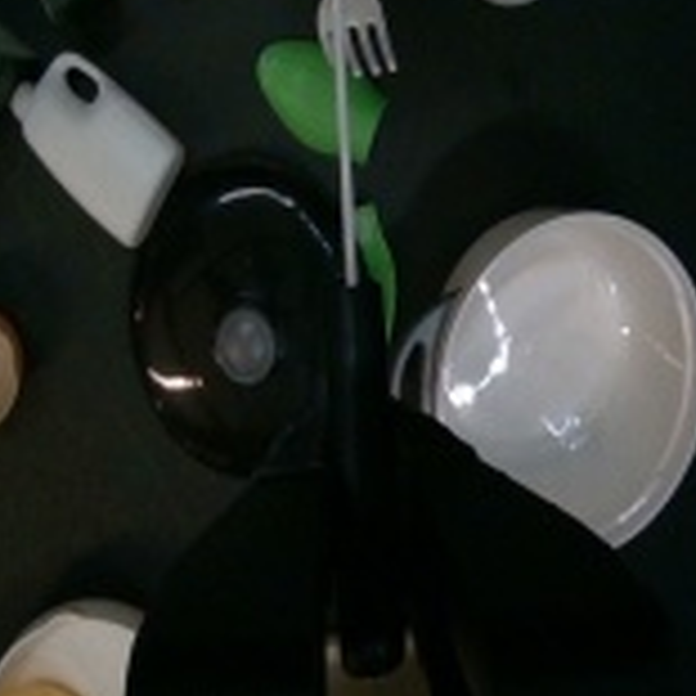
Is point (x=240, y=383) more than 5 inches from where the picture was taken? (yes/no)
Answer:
Yes.
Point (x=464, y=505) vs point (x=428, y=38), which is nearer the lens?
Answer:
Point (x=464, y=505).
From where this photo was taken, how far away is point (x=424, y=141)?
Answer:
12.6 inches.
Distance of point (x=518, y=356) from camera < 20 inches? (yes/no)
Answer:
Yes.
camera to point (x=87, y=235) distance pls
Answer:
12.6 inches.
